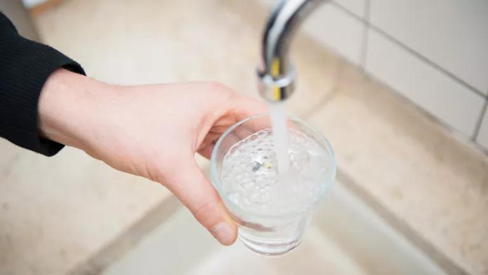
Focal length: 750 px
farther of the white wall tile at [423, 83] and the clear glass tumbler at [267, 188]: The white wall tile
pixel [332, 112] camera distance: 0.699m
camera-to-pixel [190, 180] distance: 0.498m
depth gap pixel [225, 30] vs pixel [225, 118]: 0.246m
